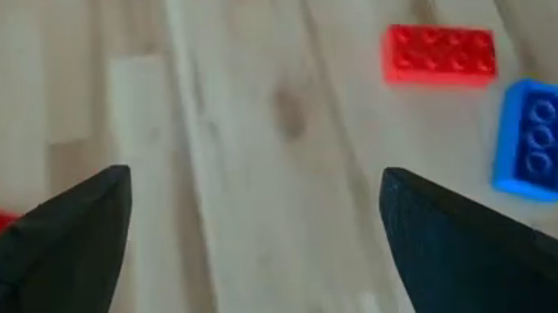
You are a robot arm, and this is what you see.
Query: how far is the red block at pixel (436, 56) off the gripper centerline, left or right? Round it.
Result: That's 5 inches to the right.
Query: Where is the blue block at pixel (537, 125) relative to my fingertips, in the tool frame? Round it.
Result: Go 7 inches to the right, 2 inches down and 7 inches forward.
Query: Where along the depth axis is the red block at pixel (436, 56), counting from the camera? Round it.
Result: It's about 11 inches away.
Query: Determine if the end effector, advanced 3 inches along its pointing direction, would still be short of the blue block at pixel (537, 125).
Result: Yep
